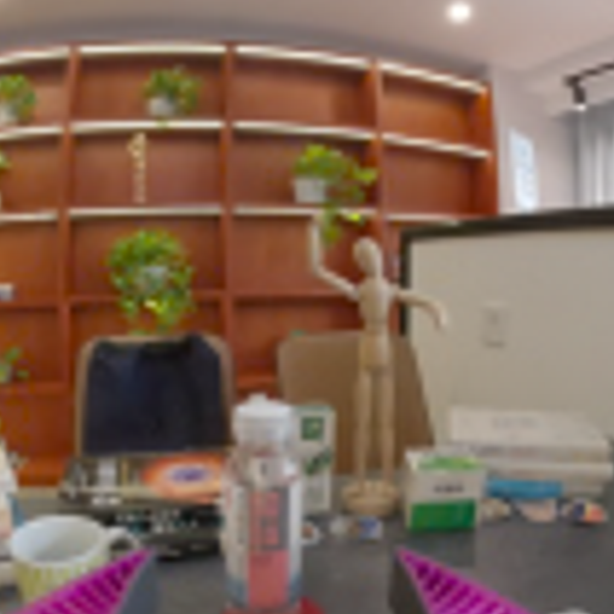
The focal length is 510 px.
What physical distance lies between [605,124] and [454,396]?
232.8cm

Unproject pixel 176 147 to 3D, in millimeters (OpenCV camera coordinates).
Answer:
(-649, -825, 2439)

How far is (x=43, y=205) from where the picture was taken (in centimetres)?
225.9

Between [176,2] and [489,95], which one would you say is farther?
[489,95]

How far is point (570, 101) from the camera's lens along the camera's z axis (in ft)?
8.648

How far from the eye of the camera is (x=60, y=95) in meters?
2.240

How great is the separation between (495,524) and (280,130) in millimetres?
2274

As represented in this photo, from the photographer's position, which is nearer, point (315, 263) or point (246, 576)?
point (246, 576)

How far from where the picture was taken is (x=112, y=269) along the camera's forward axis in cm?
221.2

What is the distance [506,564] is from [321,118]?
8.496ft

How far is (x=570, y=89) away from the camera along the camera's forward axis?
8.560 ft

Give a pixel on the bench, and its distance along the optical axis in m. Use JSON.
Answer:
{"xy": [605, 582], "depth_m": 0.376}

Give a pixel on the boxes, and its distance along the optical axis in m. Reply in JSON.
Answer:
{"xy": [518, 466], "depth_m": 0.589}

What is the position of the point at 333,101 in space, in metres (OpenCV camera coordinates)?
(0.160, -1.161, 2.688)

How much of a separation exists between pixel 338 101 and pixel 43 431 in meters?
2.401

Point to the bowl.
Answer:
(55, 553)

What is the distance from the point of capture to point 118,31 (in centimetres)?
223.3

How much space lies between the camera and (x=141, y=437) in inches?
40.90

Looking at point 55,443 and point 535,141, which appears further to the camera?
point 535,141

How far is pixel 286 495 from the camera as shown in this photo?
311mm
